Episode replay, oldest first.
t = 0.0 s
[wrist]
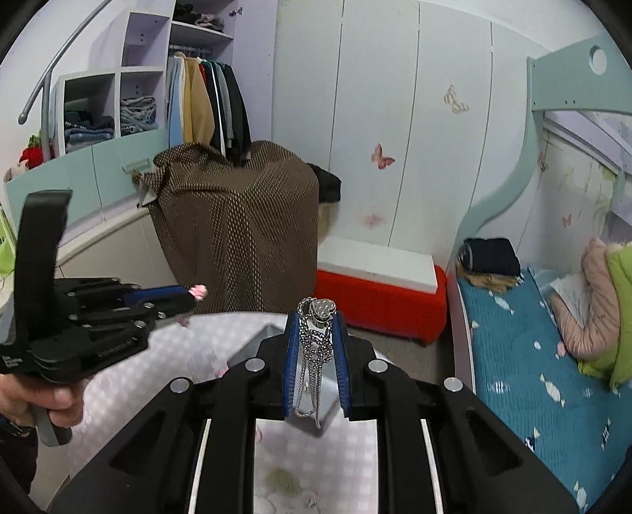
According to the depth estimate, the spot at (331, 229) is five feet from the camera.
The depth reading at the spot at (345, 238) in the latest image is five feet.
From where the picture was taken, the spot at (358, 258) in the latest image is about four feet away.
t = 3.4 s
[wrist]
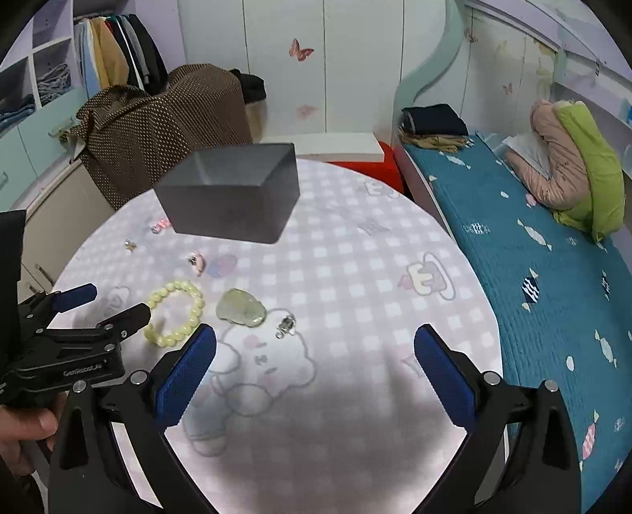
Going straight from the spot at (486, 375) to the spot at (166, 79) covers five feet.
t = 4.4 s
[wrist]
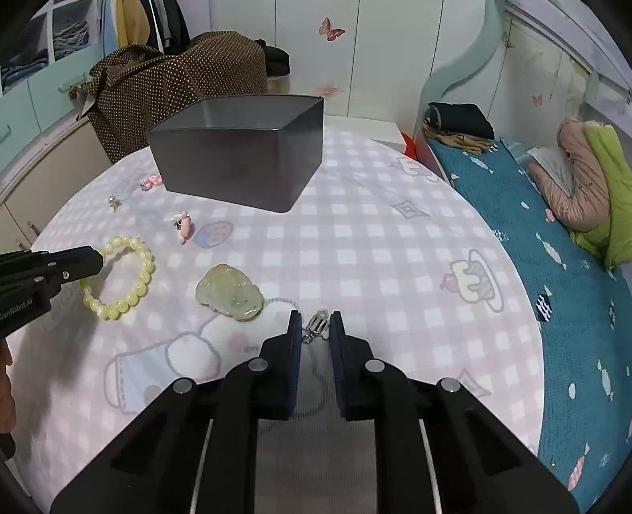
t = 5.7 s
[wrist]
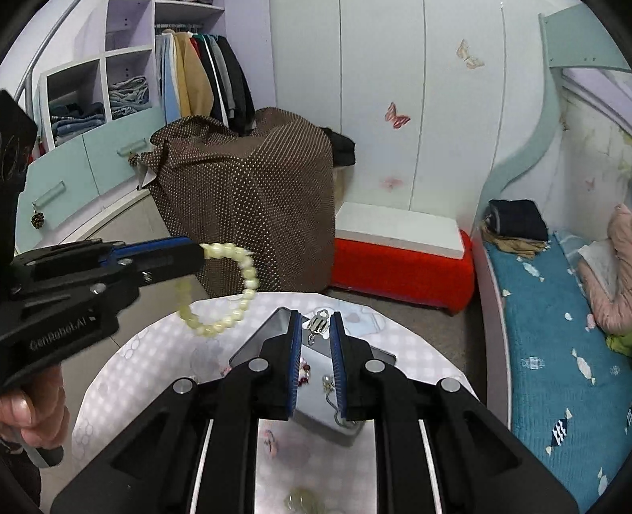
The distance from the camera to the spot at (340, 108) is three feet.
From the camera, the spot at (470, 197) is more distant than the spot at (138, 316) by one foot.
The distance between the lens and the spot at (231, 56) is three feet.
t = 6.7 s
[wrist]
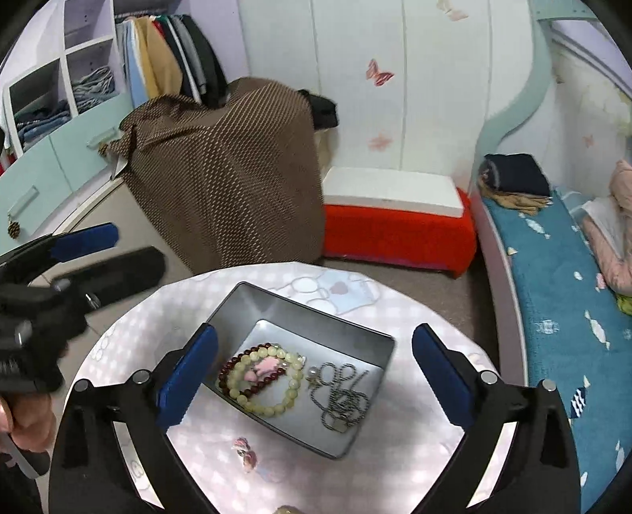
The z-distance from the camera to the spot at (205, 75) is three feet.
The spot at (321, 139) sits four feet from the camera.
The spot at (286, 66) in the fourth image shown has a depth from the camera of three feet.
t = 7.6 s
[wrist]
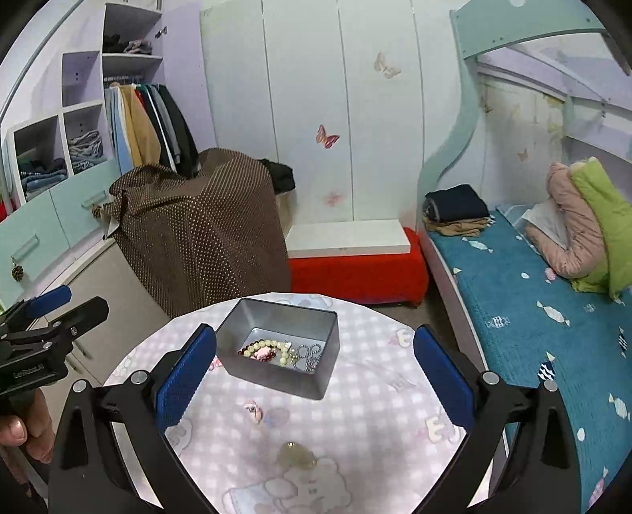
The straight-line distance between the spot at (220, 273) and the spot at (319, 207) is three feet.
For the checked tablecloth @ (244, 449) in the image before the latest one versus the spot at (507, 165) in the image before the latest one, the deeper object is the spot at (507, 165) in the image before the latest one.
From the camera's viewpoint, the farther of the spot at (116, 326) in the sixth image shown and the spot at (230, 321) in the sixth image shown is the spot at (116, 326) in the sixth image shown.
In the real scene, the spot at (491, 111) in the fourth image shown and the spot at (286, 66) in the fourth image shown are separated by three feet, point to point.
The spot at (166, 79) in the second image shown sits three feet from the camera.
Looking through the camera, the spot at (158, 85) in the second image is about three feet away.
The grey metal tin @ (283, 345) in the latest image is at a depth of one foot.
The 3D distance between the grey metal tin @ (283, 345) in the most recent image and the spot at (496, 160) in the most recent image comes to five feet.
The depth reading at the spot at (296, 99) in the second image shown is four feet.
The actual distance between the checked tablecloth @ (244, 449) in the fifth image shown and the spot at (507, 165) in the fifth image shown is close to four feet.
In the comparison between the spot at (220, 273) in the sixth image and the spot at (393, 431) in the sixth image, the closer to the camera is the spot at (393, 431) in the sixth image.
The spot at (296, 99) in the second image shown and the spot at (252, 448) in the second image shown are five feet apart.
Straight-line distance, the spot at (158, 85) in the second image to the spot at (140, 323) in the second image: four feet.
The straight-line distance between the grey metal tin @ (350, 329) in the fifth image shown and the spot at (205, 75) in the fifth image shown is four feet.
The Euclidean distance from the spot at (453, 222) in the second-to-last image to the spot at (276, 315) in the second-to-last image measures three feet.
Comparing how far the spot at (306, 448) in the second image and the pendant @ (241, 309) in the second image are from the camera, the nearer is the spot at (306, 448) in the second image.
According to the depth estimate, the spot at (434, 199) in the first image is four feet from the camera.
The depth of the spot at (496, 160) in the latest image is four feet.
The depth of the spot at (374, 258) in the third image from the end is four feet.
